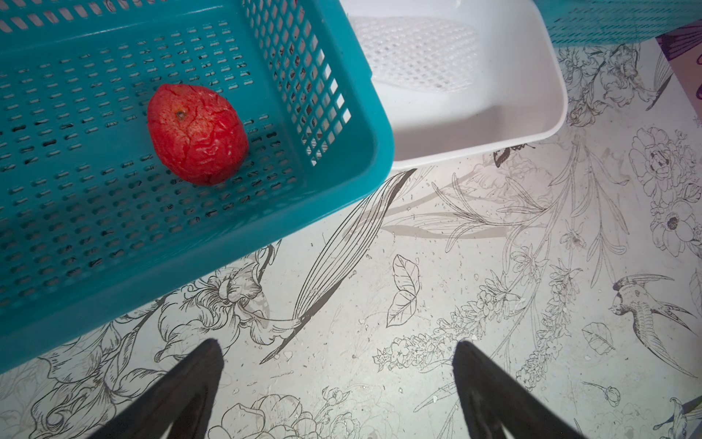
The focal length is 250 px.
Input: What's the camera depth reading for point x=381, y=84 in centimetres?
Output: 27.0
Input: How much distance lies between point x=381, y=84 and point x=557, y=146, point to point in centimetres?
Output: 24.7
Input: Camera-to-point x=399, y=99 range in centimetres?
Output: 27.5
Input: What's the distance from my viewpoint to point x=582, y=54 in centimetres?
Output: 35.4
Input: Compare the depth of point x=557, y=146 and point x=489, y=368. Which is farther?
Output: point x=557, y=146
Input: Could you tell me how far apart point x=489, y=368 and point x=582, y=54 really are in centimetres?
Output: 48.9
